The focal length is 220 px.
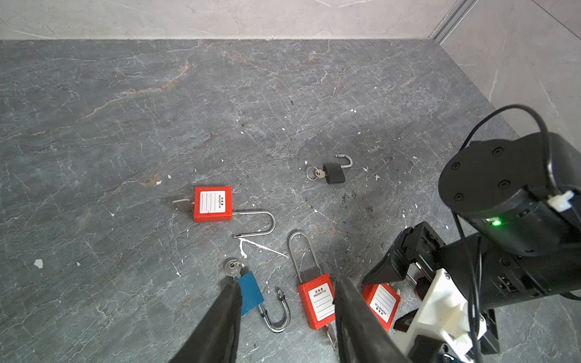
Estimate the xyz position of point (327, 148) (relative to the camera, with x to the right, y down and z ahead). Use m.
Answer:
(0.065, -0.057, 0.398)

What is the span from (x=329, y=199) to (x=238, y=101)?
221mm

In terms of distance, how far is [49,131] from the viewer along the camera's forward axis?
0.285 meters

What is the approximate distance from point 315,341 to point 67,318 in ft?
0.836

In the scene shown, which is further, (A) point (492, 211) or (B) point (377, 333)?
(A) point (492, 211)

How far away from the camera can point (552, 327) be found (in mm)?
370

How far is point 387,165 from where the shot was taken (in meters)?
0.420

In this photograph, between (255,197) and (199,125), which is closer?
(255,197)

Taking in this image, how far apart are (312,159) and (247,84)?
17.8 centimetres

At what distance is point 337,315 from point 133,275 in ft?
0.836

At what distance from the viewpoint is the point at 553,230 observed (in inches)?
5.91

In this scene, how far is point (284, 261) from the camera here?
30.0 centimetres

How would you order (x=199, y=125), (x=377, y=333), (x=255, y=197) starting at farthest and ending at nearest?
(x=199, y=125)
(x=255, y=197)
(x=377, y=333)

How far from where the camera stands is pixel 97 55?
1.138 feet

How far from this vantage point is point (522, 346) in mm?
343

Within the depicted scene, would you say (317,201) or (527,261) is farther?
(317,201)

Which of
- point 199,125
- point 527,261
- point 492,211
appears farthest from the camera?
point 199,125

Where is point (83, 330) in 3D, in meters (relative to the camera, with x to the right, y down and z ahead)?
(-0.199, 0.133, 0.225)

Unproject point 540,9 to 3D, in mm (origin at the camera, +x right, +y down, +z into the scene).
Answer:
(622, -400, 539)

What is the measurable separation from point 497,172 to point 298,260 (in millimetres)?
225

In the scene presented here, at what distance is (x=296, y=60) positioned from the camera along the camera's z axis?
0.474m

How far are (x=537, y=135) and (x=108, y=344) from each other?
38.3 centimetres

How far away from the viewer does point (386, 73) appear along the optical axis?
548mm
